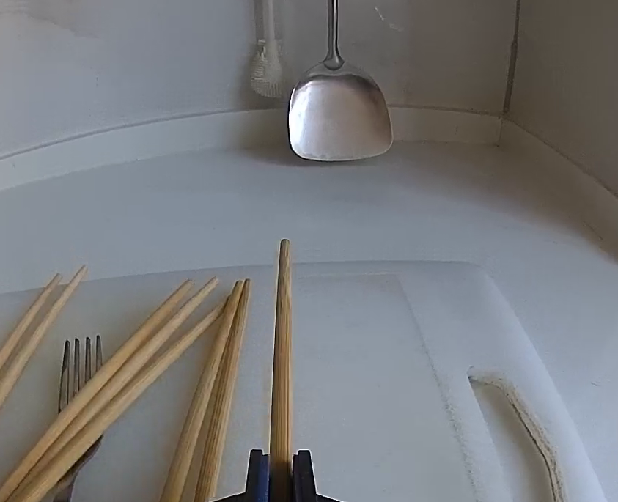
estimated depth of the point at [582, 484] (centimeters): 14.3
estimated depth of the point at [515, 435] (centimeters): 16.5
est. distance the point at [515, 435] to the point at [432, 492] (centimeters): 4.9
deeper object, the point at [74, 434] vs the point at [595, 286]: point at [595, 286]
